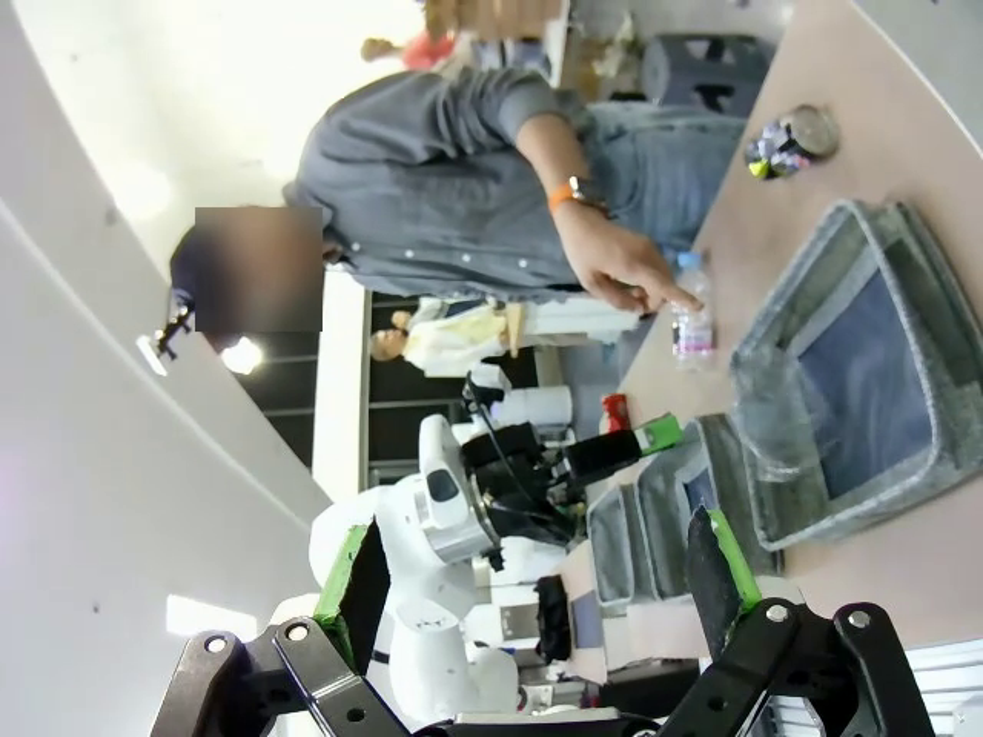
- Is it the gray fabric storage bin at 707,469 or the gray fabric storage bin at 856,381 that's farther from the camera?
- the gray fabric storage bin at 707,469
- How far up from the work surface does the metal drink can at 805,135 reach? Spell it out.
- five centimetres
